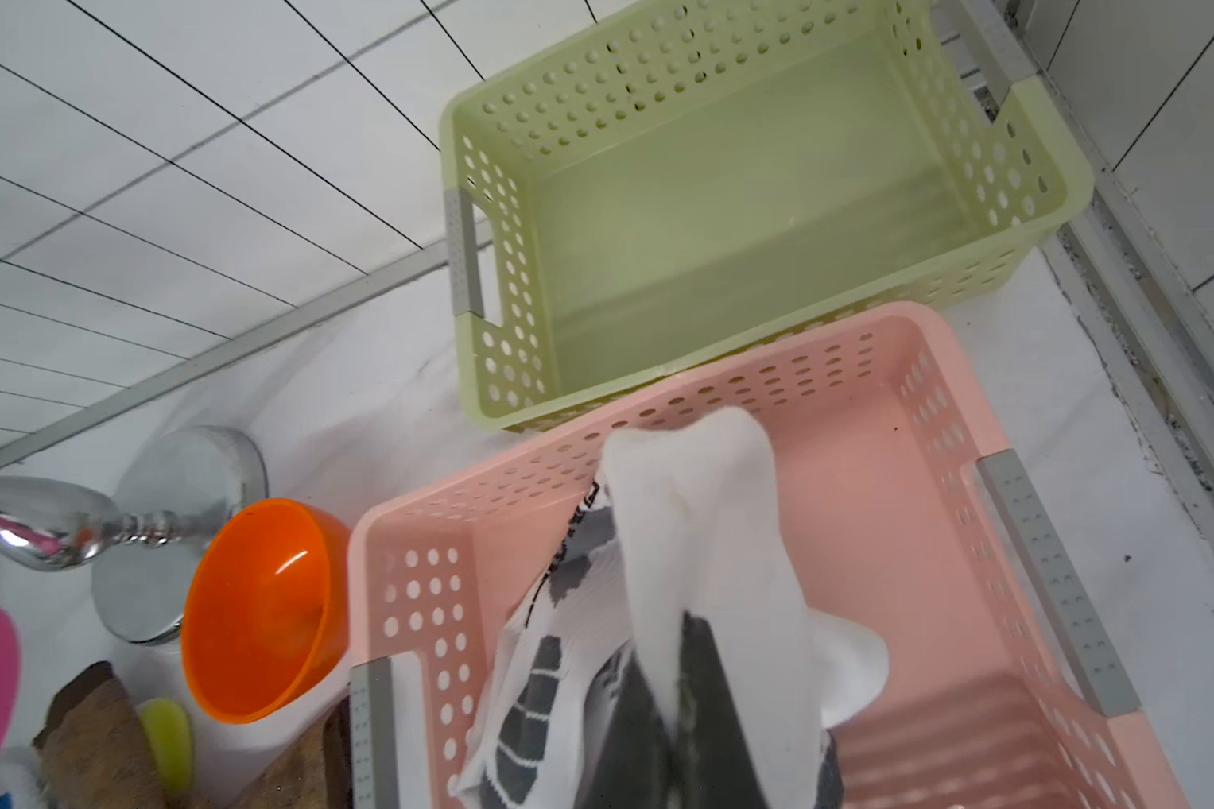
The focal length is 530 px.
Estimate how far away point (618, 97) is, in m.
0.355
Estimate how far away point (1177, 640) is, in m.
0.228
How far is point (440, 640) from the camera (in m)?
0.286
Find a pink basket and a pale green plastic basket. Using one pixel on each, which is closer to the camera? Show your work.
Pink basket: at (976, 742), depth ~ 23.6 cm
Pale green plastic basket: at (738, 169), depth ~ 35.7 cm
Comparison: 23.6 < 35.7
Closer to the camera: pink basket
